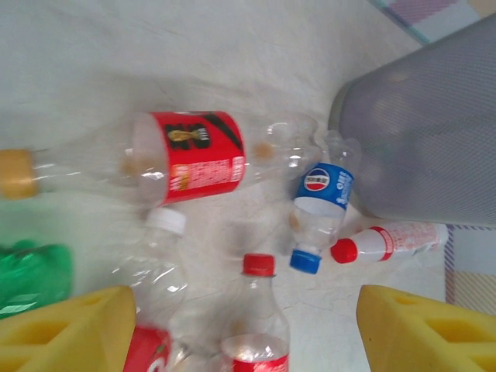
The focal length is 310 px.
the white-labelled yoghurt-drink plastic bottle at x=401, y=239 from gripper fingertips	37.8 cm.
planar TCP move to the red-capped bottle at x=256, y=335	Right 1.0 cm, down 15.9 cm.
end effector approach offset of the red-capped bottle at x=256, y=335	11.2 cm.
